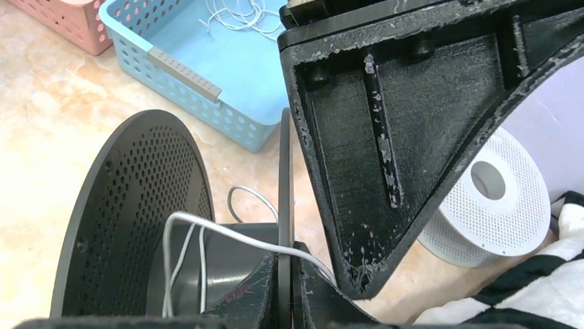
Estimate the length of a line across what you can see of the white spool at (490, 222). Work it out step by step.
Actual span ≈ 17.9 cm
Endpoints: (460, 265), (534, 163)
Span in pixels = sqrt((534 - 460)^2 + (265 - 163)^2) = 126 px
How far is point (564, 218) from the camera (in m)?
0.510
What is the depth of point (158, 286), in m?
0.169
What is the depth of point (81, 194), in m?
0.130
